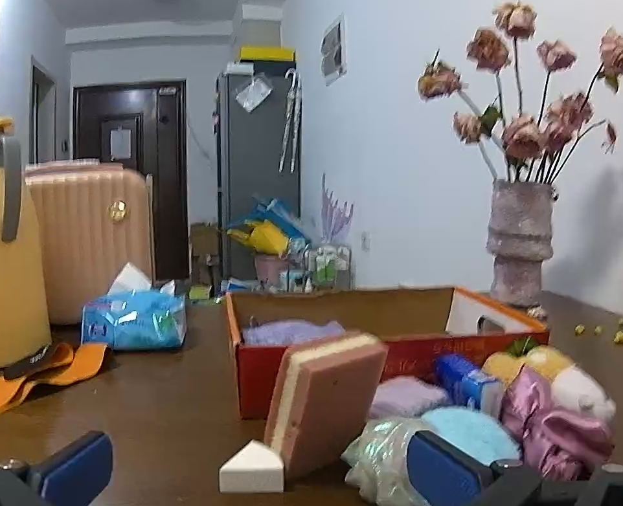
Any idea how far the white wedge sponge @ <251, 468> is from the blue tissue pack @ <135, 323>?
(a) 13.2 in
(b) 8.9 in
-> a
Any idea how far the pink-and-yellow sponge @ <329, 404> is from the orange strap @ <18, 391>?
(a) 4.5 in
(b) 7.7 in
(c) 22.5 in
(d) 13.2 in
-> d
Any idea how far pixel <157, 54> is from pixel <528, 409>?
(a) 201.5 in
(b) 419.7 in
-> a
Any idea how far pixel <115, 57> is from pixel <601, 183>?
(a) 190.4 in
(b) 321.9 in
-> a
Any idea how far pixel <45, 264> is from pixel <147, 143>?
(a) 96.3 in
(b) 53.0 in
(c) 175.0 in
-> c
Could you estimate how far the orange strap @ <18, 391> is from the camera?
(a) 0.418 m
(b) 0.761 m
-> a
